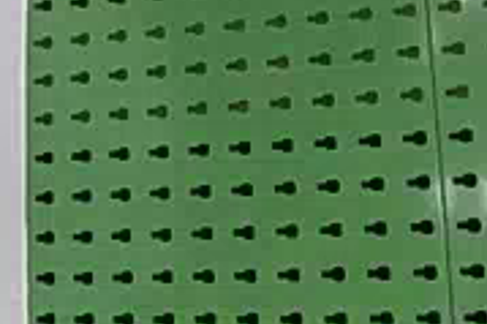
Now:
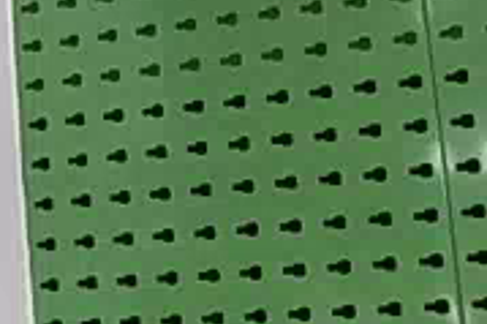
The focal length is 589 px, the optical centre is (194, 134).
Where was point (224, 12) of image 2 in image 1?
[234, 58]
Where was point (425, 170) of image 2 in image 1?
[426, 226]
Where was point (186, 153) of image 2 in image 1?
[188, 197]
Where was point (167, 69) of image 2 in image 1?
[175, 111]
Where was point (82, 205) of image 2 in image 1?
[84, 241]
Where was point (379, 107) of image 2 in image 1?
[383, 160]
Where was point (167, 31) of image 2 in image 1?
[177, 74]
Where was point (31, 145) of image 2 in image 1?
[36, 178]
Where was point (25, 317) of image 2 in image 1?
out of view
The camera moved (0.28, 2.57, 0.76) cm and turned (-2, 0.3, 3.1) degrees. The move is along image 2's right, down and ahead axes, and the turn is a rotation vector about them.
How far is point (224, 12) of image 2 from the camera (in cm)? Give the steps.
Same point in image 1: (234, 58)
Lens distortion: small
With the camera's turn undone = (234, 58) rotated by (2, -0.3, -3.1) degrees = (226, 35)
Disparity in y = 35 − 12 = 23 px
Pixels from centre = 35 − 134 = -99 px
Depth = (focal length × move down − pixels from centre × move ahead) ÷ disparity = (589 × 2.57 − (-99) × 0.76) ÷ 23 = (1513.73 − (-75.24)) ÷ 23 = 1588.97 ÷ 23 = 69.1 cm
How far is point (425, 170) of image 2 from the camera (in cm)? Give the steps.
Same point in image 1: (426, 226)
Lens distortion: small
With the camera's turn undone = (426, 226) rotated by (2, -0.3, -3.1) degrees = (425, 192)
Disparity in y = 192 − 170 = 22 px
Pixels from centre = 192 − 134 = 58 px
Depth = (focal length × move down − pixels from centre × move ahead) ÷ disparity = (589 × 2.57 − 58 × 0.76) ÷ 22 = (1513.73 − 44.08) ÷ 22 = 1469.65 ÷ 22 = 66.8 cm
